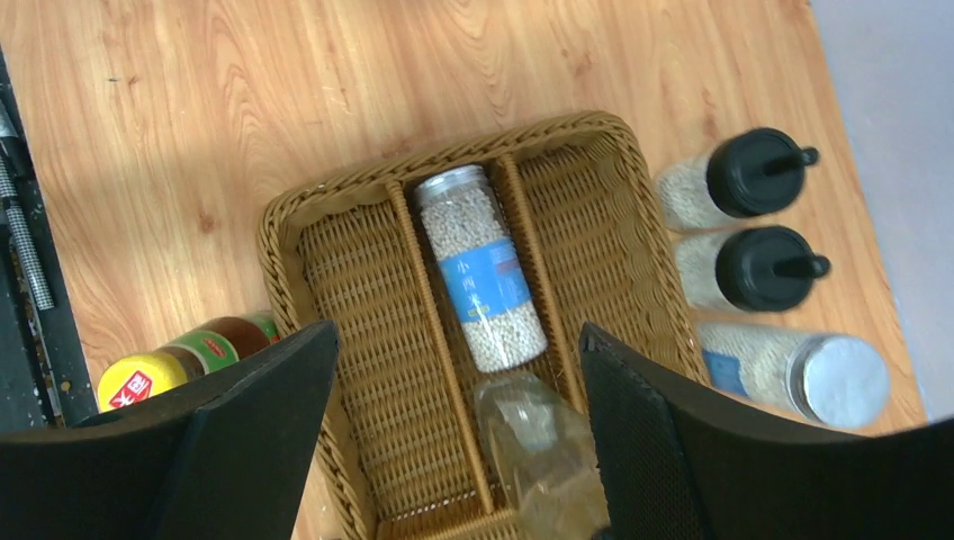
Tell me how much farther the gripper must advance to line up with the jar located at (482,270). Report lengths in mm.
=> 142
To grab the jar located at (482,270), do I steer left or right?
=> right
